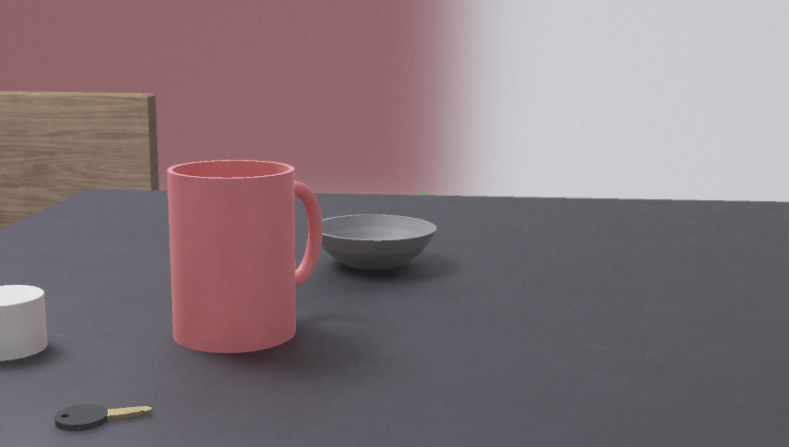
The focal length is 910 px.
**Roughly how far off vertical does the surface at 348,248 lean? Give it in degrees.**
29

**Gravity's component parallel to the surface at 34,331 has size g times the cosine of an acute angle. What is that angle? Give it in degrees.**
0

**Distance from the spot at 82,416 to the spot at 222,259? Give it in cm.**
12.8

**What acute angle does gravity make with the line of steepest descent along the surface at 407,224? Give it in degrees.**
26

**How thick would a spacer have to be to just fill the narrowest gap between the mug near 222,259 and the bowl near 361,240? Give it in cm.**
8.6

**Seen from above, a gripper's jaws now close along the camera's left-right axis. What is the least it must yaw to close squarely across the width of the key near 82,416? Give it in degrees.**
54

